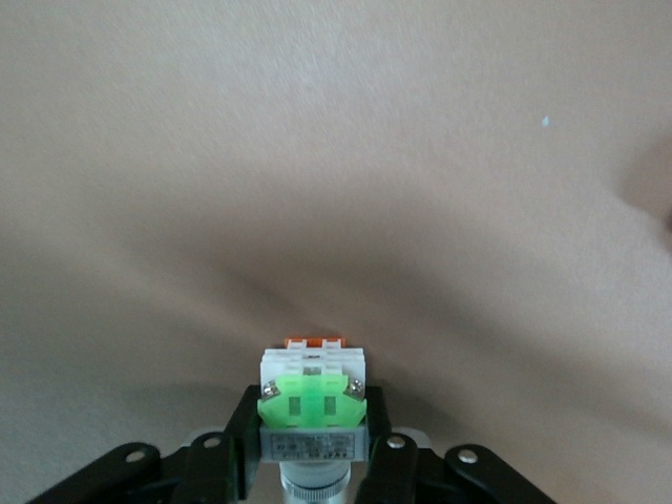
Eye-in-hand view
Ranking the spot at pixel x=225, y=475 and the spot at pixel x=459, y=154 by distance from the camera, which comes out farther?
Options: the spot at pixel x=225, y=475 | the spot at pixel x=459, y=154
the spot at pixel x=459, y=154
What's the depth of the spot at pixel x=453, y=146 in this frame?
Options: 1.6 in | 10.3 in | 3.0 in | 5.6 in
5.6 in
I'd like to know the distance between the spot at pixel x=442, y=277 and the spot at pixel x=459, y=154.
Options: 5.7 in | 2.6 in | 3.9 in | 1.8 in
1.8 in
